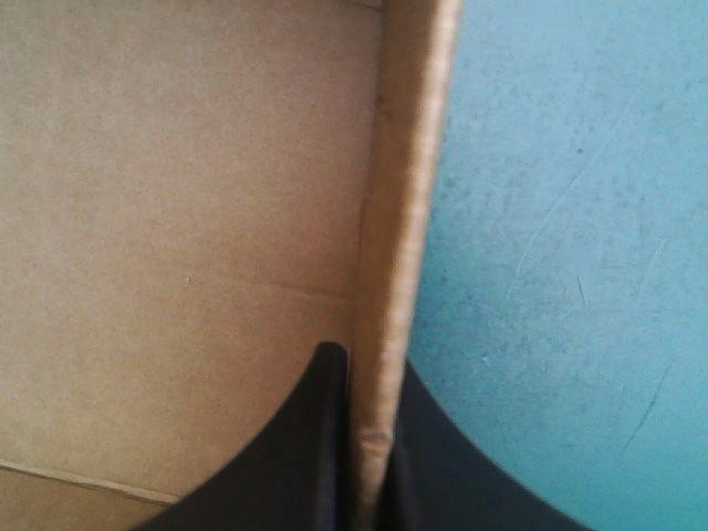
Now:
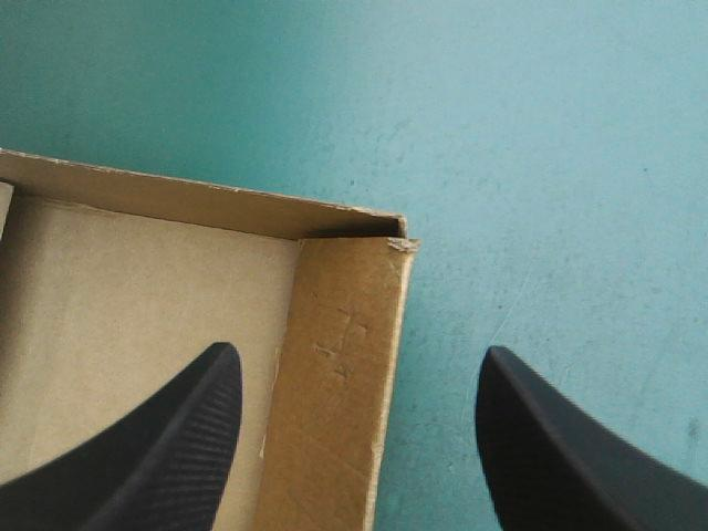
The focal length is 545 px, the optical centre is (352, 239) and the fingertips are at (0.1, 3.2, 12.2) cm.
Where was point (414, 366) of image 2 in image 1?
[447, 228]
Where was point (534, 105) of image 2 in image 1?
out of view
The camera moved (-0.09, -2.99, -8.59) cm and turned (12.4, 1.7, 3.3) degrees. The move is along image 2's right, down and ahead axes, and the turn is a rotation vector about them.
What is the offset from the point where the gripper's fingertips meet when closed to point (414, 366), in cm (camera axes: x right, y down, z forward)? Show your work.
Match in image 1: (447, 228)
Lens distortion: small
Without the rotation = (447, 228) rotated by (-12.4, -1.7, -3.3) degrees = (435, 342)
Shift in y = 342 - 366 = -24 px
Pixels from centre = 342 - 239 = 103 px
Depth = (focal length × move down - pixels from centre × move ahead) / shift = (545 × (-2.99) - 103 × (-8.59)) / (-24) = (-1629.55 - (-884.77)) / (-24) = -744.78 / (-24) = 31.0 cm
Right of the camera = (x - centre x) × depth / focal length = (414 - 352) × 31.0 / 545 = 3.5 cm
Down from the camera = (y - centre y) × depth / focal length = (366 - 239) × 31.0 / 545 = 7.2 cm
From the fingertips = (right, down, depth) - fingertips = (3.5, 7.2, 31.0) - (0.1, 3.2, 12.2) = (3.4, 4.0, 18.8) cm
Between the fingers? no
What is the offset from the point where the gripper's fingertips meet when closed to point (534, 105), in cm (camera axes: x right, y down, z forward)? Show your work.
Match in image 1: out of view, so can't triangulate
Depth by eye ≈ 32.4 cm
Right of the camera = (x - centre x) × depth / focal length = (534 - 352) × 32.4 / 545 = 10.8 cm
Down from the camera = (y - centre y) × depth / focal length = (105 - 239) × 32.4 / 545 = -8.0 cm
From the fingertips = (right, down, depth) - fingertips = (10.8, -8.0, 32.4) - (0.1, 3.2, 12.2) = (10.7, -11.2, 20.2) cm
Between the fingers? no
